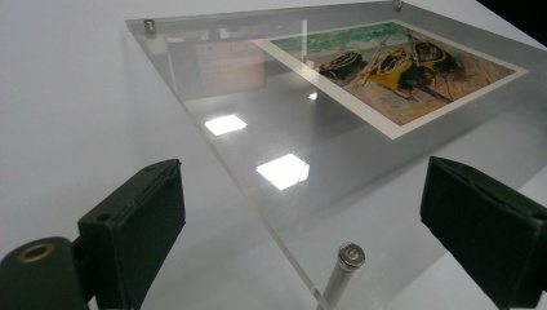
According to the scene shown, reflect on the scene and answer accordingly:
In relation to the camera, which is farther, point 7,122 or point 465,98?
point 465,98

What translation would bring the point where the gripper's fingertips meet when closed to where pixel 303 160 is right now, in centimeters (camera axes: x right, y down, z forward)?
(1.0, -0.4, 7.2)

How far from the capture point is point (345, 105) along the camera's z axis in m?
0.15

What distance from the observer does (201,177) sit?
162mm

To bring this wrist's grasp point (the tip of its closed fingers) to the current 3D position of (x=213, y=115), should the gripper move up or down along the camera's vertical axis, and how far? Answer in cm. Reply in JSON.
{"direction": "up", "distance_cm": 3.4}

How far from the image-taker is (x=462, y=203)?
78mm

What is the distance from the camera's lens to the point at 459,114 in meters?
0.26

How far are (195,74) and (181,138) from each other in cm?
6.1

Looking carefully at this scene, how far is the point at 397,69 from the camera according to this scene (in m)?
0.20

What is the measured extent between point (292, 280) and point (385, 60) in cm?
16.7

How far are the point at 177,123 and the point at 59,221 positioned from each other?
0.08m

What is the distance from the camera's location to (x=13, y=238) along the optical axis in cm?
12.4

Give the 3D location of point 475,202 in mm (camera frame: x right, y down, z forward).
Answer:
(53, 12, 73)

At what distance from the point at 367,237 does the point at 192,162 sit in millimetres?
112

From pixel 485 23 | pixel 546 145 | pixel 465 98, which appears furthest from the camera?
pixel 485 23

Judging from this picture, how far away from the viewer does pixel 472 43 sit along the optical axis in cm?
26.2

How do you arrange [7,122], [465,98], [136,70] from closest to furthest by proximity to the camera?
[7,122] → [465,98] → [136,70]

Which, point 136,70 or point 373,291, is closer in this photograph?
point 373,291

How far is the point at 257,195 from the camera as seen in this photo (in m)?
0.16

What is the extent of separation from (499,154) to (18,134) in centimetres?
34.4

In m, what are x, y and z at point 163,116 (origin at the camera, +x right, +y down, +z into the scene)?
(-0.071, -0.025, 0.180)

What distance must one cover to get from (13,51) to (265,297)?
0.723 ft

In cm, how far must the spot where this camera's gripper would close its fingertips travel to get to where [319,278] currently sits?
6.5

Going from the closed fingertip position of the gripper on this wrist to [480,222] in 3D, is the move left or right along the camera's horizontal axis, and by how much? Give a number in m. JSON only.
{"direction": "right", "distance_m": 0.044}

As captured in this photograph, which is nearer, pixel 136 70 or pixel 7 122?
pixel 7 122

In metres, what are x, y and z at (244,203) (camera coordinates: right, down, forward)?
(-0.017, 0.027, 0.159)

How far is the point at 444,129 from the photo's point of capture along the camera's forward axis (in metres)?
0.24
